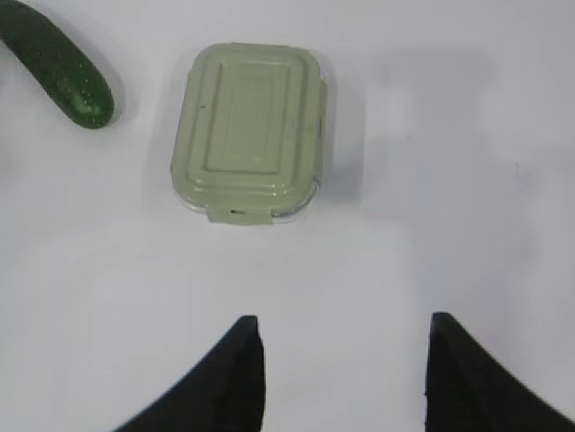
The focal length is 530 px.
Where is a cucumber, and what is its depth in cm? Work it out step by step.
Location: (56, 63)
Endpoints: (35, 77), (73, 43)
Size in the image = √((73 − 35)² + (77 − 43)²) = 51 px
Actual size ≈ 4.2 cm
Depth = focal length × actual size ÷ size in the image = 530 × 4.2 ÷ 51 = 43.6 cm
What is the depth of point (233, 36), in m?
0.496
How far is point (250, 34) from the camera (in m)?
0.498
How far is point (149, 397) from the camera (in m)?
0.377
